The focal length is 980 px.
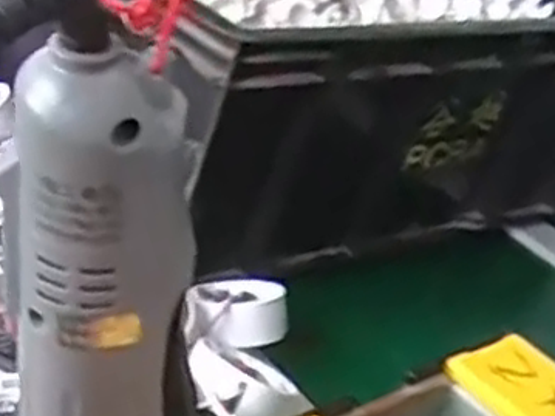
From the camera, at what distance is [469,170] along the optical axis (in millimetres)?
716

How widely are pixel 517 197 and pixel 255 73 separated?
0.334 m

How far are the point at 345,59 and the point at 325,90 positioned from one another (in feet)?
0.063

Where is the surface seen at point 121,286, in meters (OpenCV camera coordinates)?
(-0.034, 0.018, 0.215)

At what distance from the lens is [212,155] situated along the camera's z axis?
1.734ft

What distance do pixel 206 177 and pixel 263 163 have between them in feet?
0.119

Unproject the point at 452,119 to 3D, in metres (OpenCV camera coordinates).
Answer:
(0.108, -0.056, 0.662)

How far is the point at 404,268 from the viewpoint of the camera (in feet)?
2.317

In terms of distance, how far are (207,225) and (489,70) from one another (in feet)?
0.682

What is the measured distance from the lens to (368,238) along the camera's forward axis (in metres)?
0.674

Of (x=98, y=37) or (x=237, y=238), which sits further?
(x=237, y=238)

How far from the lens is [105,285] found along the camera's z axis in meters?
0.213

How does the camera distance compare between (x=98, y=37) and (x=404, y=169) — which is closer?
(x=98, y=37)

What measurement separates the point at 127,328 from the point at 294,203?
1.251ft

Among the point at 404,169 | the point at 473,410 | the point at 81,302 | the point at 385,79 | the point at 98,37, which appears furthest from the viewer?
the point at 404,169

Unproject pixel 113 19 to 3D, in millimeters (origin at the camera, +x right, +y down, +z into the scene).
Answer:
(-32, -37, 189)

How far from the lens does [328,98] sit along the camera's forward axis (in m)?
0.552

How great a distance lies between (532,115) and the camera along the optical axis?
728mm

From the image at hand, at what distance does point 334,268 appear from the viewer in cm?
66.1

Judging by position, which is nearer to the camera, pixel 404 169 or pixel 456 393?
pixel 456 393

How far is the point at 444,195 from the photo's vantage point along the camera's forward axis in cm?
71.3

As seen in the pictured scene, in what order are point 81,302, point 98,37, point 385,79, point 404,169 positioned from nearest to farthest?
point 98,37, point 81,302, point 385,79, point 404,169

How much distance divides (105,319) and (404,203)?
481mm
